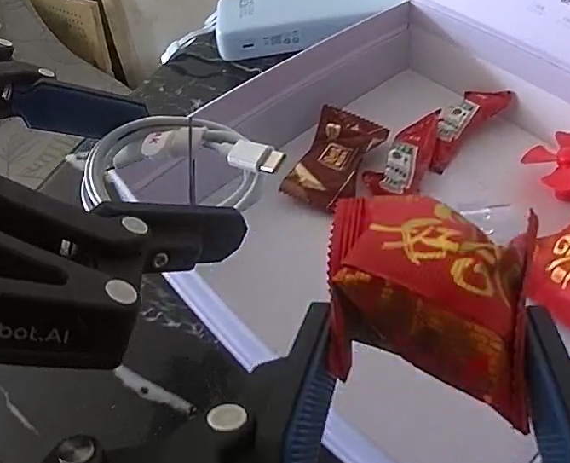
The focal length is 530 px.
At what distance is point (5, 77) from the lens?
6.30 inches

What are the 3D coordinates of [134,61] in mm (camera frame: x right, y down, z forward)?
(-303, -310, 944)

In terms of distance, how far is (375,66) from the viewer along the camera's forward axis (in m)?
0.34

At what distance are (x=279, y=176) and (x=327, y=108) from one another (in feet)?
0.16

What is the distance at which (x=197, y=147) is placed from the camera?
197 millimetres

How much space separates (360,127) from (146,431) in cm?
20.4

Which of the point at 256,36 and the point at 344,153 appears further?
the point at 256,36

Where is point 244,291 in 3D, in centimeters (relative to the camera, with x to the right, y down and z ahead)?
(-2.1, 3.0, 26.4)

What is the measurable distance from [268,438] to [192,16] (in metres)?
0.80

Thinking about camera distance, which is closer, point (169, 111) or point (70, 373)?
point (70, 373)

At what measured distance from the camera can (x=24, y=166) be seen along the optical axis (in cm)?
78.3

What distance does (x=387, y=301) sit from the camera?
99mm

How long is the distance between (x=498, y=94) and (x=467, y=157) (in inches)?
1.90

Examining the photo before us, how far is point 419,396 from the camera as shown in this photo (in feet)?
0.71

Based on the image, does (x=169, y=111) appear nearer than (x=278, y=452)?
No

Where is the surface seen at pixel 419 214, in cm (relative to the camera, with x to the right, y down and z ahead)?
(2.8, -0.4, 10.8)

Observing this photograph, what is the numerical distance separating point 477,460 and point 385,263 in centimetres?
14.2

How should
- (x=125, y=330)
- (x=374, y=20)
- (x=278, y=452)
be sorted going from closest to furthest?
1. (x=278, y=452)
2. (x=125, y=330)
3. (x=374, y=20)

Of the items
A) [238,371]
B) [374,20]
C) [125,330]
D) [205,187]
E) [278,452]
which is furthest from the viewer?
[374,20]

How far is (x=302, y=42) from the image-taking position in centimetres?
38.3

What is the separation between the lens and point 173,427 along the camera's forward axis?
0.742 ft

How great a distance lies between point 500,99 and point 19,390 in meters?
0.33

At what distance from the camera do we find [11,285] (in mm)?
89
